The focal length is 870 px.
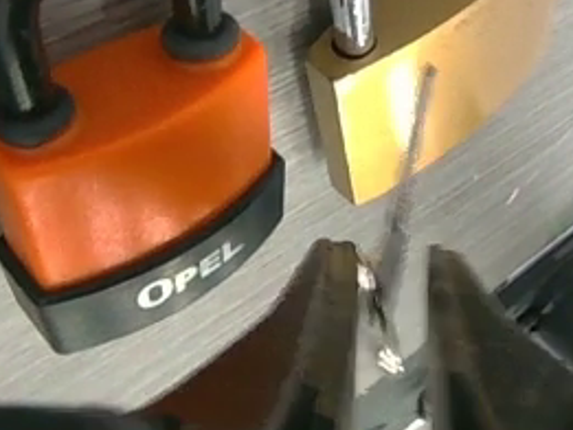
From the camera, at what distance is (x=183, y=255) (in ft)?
0.453

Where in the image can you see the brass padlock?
(444,27)

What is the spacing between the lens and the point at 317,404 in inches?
3.21

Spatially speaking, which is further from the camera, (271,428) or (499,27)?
(499,27)

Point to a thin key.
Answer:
(409,183)

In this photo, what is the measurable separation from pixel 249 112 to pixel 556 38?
5.97 inches

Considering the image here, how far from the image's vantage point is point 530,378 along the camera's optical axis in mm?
84

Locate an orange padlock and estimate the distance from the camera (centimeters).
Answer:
(135, 183), 12.4 centimeters

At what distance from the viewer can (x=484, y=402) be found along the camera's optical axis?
77 millimetres

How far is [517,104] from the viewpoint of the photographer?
26.7cm

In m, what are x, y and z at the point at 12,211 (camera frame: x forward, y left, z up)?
(0.121, 0.036, 0.001)

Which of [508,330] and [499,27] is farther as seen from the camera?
[499,27]

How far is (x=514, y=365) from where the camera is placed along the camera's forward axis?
0.088 meters

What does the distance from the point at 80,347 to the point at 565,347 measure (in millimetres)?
375

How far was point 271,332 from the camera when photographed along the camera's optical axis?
0.335 ft

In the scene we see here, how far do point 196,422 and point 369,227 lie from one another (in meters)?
0.181

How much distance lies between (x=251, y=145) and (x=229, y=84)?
0.015m

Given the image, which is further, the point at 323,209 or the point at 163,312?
the point at 323,209

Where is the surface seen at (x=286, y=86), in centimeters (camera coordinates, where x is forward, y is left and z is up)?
(17.2, 0.0, 2.6)

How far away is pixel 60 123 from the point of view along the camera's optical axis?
0.380 feet
